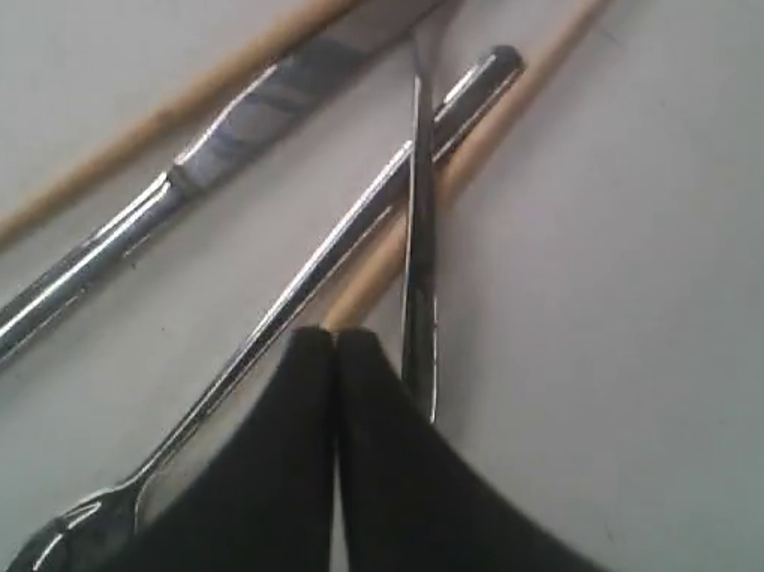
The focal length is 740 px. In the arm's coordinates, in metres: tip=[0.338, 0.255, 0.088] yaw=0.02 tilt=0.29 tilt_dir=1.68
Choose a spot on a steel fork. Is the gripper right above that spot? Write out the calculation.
Steel fork: pixel (418, 201)
Where the gripper would land: (328, 329)
Offset right in the image ≈ 0.024 m
Offset up in the image ≈ 0.036 m
Image right, in the arm's axes = (cos(yaw), sin(yaw)) = (cos(0.02), sin(0.02)) = (1.000, 0.020)
Image up, in the arm's axes = (-sin(yaw), cos(yaw)) = (-0.020, 1.000)
Move = offset right · image right + offset up · image up = 0.024 · (1.000, 0.020) + 0.036 · (-0.020, 1.000) = (0.023, 0.036) m
Target = tip + move = (0.338, 0.255) + (0.023, 0.036) = (0.361, 0.291) m
Distance to move = √(0.023² + 0.036²) = 0.043 m
Lined up (within 0.02 m)? 0.043 ≥ 0.02, so no
